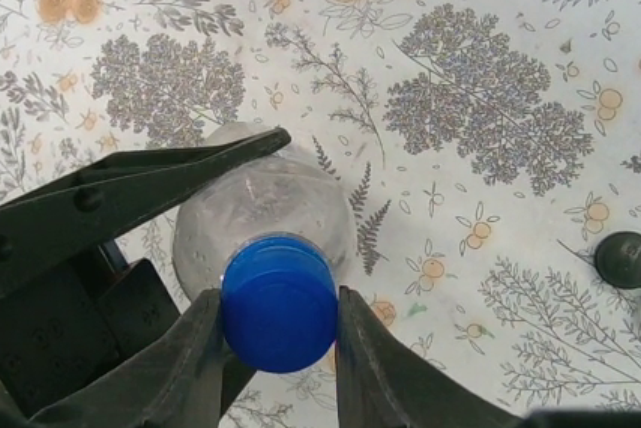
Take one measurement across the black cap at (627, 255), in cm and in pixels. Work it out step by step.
Actual size ≈ 2.9 cm
Opposite edges: (627, 232), (627, 289)
Size in pixels = 289 - 232 = 57 px
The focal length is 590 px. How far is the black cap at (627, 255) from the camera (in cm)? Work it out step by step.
Depth = focal length × actual size / size in pixels = 590 × 2.9 / 57 = 30.0 cm
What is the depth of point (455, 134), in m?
0.35
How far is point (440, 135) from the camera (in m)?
0.35
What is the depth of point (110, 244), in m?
0.24
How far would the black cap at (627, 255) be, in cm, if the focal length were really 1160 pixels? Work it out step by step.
Depth = focal length × actual size / size in pixels = 1160 × 2.9 / 57 = 59.0 cm
